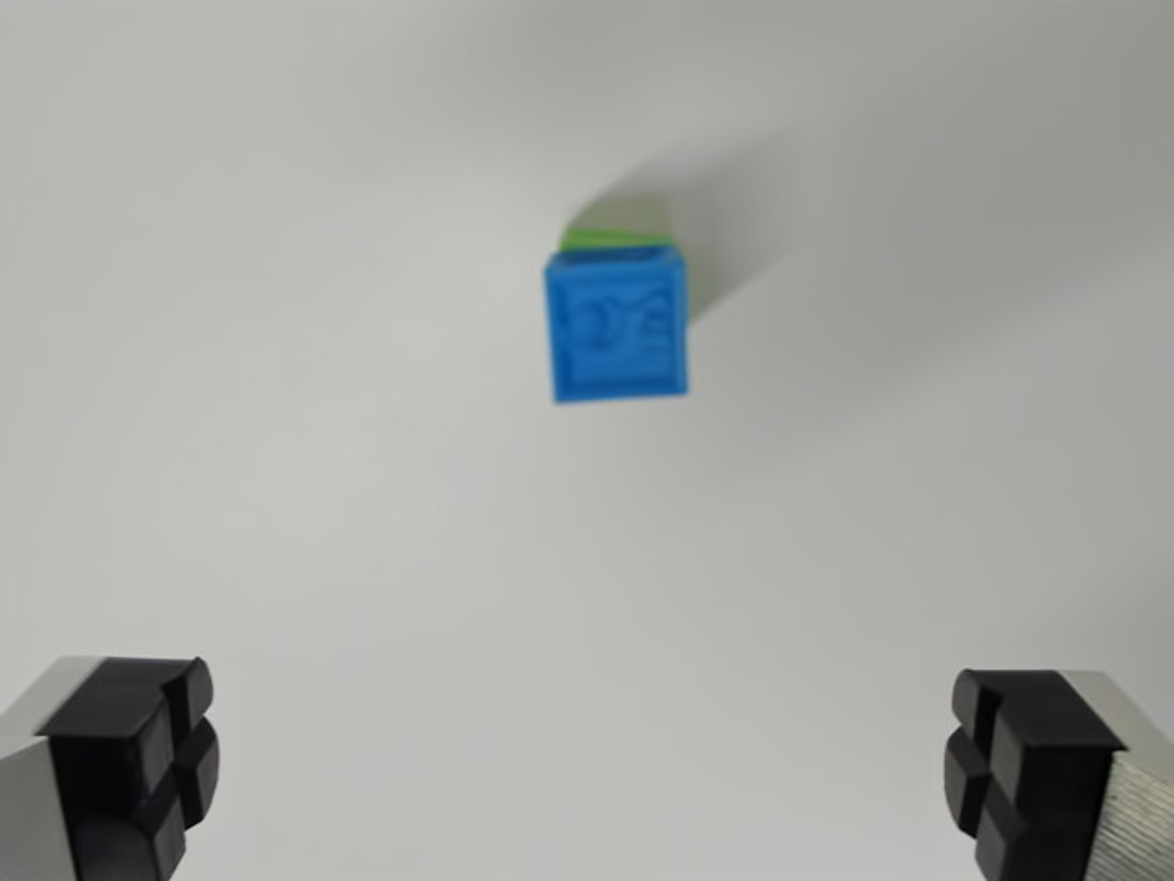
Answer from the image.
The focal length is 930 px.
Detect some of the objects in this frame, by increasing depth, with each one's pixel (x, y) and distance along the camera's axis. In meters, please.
- blue block: [617, 318], 0.359 m
- green block: [575, 239], 0.427 m

